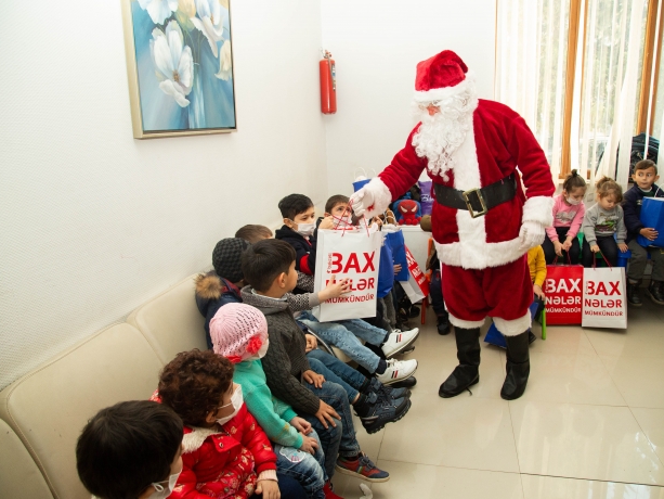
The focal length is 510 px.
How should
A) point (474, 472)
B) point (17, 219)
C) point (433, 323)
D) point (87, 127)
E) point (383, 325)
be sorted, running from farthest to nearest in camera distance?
1. point (433, 323)
2. point (383, 325)
3. point (474, 472)
4. point (87, 127)
5. point (17, 219)

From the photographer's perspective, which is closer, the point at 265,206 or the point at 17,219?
the point at 17,219

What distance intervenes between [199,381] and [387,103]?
3.73m

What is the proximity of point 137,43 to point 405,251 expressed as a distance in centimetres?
191

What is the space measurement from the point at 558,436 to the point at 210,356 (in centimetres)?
169

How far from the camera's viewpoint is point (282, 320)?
1.79 metres

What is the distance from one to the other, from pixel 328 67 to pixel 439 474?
11.0 ft

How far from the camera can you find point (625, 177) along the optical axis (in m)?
3.97

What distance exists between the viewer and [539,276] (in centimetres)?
323

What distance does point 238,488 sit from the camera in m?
1.38

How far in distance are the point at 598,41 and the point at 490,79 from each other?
0.84m

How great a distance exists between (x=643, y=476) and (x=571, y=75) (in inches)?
127

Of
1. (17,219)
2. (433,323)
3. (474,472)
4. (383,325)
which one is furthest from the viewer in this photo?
(433,323)

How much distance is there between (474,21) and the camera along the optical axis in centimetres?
424

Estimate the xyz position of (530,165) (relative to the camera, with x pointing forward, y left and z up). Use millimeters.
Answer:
(2240, -877, 371)

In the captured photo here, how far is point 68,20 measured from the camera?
1.64m

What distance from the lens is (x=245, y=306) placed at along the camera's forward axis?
1.57m

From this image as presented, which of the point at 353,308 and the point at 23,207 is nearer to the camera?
the point at 23,207

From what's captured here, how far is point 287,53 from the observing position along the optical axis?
3.62 metres

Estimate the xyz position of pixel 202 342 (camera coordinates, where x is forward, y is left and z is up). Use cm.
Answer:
(207, 53, -38)

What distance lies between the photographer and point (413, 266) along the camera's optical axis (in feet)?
10.8

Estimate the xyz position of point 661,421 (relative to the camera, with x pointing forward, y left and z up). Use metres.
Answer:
(2.29, -1.49, -0.78)

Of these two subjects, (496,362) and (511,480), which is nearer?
(511,480)
